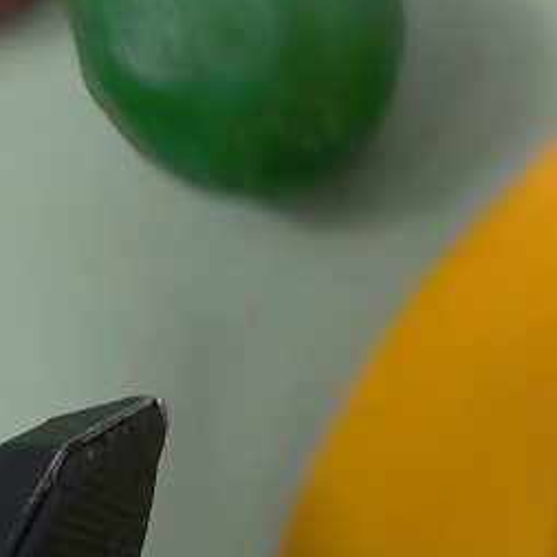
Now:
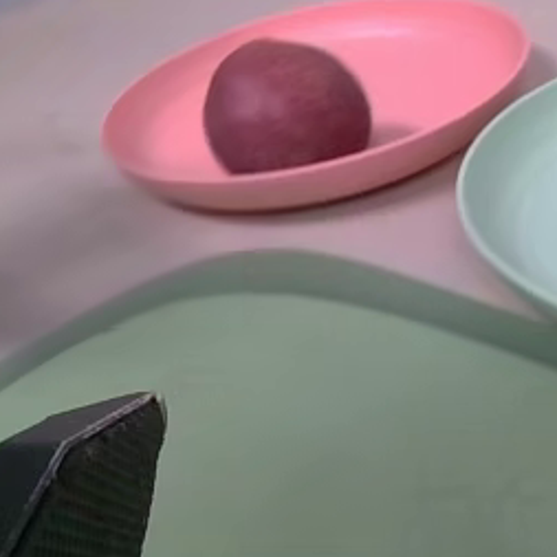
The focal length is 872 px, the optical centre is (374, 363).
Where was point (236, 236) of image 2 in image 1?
out of view
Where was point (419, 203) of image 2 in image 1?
out of view
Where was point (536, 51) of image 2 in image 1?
out of view
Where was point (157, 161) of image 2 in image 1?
out of view
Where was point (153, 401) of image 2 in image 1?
on the gripper
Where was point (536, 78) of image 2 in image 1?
out of view
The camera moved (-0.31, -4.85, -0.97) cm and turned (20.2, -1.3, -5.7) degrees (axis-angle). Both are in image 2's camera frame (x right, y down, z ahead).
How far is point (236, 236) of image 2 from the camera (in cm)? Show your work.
In image 1: out of view, so can't triangulate
Depth ≈ 34.0 cm
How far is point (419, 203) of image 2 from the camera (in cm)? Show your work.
In image 1: out of view, so can't triangulate
Depth ≈ 32.5 cm
